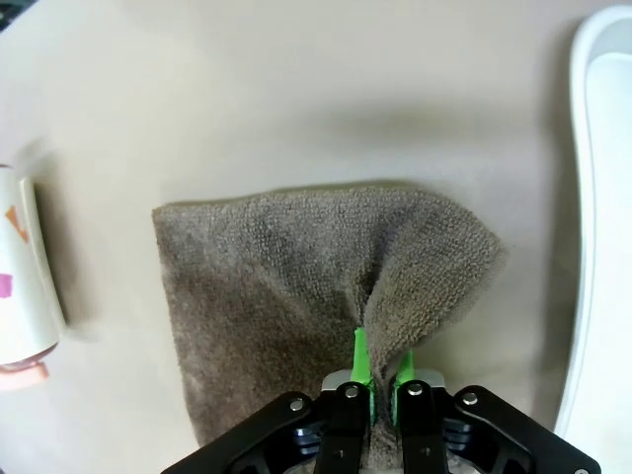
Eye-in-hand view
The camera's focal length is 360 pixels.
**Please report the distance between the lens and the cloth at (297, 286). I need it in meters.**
0.147 meters.

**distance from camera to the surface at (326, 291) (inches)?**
5.7 inches.

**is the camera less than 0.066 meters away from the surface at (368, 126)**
No.

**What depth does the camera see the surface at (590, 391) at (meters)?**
0.134 meters.

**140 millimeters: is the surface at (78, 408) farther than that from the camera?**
Yes.

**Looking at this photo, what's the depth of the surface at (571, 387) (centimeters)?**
11.7 centimeters.

